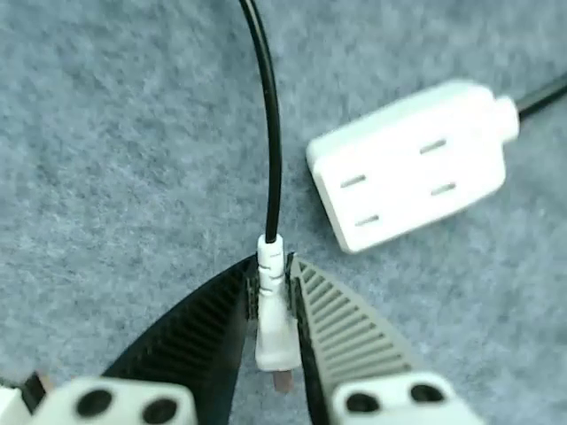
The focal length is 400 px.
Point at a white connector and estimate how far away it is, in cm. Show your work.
Location: (412, 163)
Edge pixels: (322, 199), (518, 120)
Size in the image = sqrt((518 - 322)**2 + (199 - 120)**2) = 211 px
Actual size ~ 5.8 cm
Depth = focal length * actual size / size in the image = 400 * 5.8 / 211 = 11.0 cm
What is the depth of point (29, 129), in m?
0.117
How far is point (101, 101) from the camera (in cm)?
11.5
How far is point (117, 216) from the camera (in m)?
0.130
